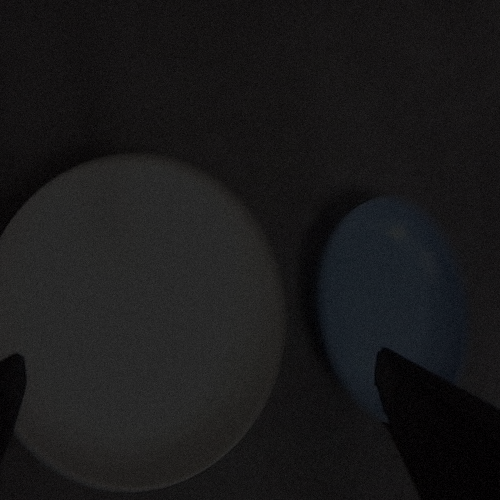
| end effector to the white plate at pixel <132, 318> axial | 172 mm. |
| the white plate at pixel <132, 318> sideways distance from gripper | 47 mm to the left. |
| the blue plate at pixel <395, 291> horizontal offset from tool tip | 181 mm to the right. |
